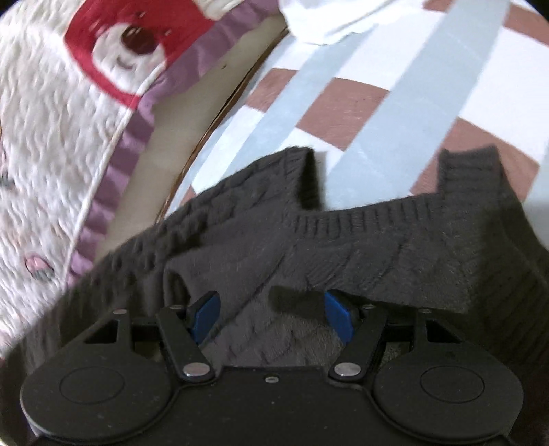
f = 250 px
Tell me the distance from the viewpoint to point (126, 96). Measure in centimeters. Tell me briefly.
24.7 centimetres.
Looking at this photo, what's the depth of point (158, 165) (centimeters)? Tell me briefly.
36.0 centimetres from the camera.
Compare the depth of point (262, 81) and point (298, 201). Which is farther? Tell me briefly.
Looks like point (262, 81).
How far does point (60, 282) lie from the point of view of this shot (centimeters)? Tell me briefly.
Estimated at 36.7 centimetres.
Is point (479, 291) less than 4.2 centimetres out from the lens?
Nope.
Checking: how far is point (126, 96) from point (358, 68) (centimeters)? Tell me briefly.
Roughly 27.1 centimetres.
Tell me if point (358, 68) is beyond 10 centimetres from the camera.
Yep.
